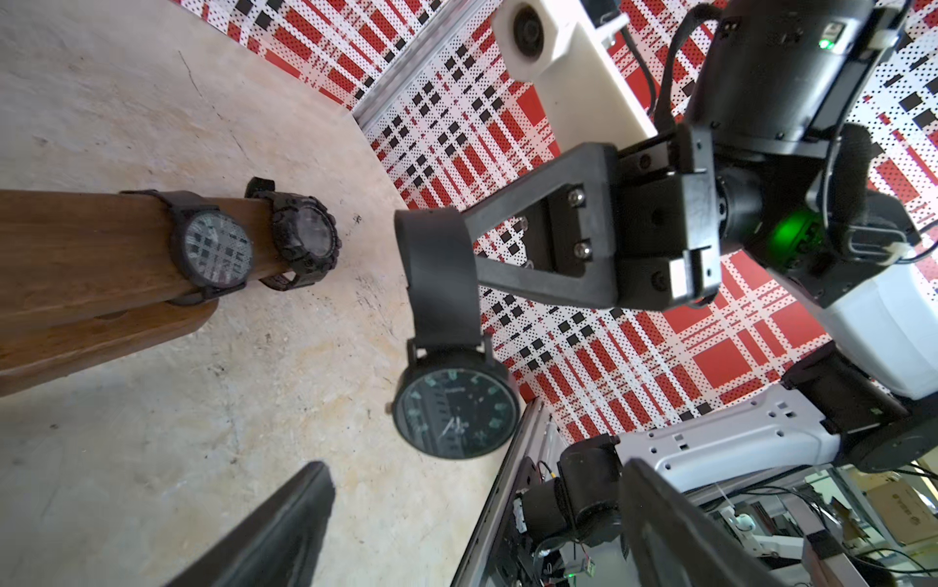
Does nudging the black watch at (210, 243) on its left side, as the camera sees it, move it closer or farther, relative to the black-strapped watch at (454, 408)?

closer

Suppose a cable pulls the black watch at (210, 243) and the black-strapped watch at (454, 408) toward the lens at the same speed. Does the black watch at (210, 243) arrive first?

no

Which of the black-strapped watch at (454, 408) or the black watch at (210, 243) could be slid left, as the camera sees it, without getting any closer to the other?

the black watch

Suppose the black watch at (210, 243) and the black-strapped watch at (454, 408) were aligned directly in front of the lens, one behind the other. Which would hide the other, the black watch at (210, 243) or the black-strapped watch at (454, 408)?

the black-strapped watch

